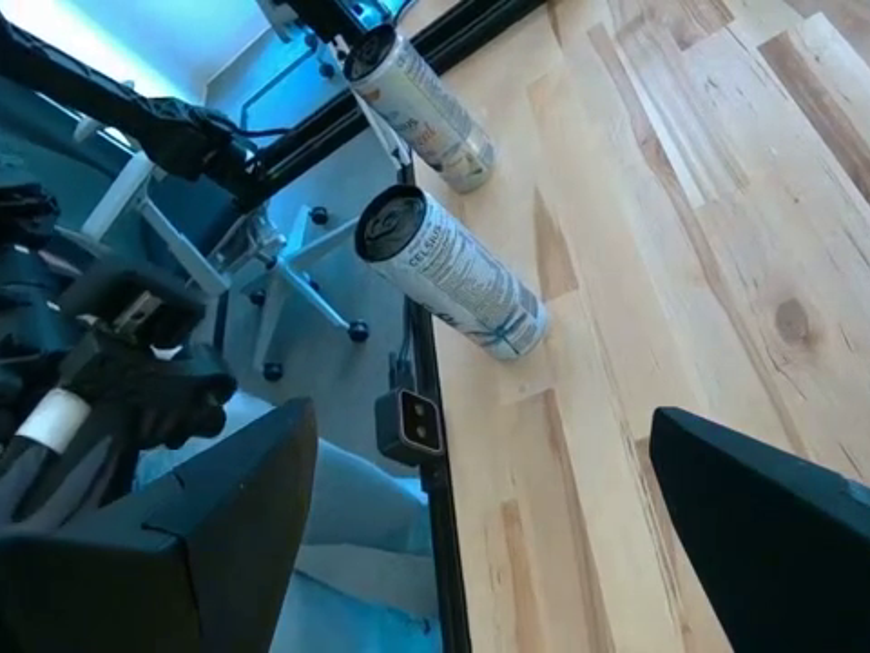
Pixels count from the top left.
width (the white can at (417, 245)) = 5.2 centimeters.
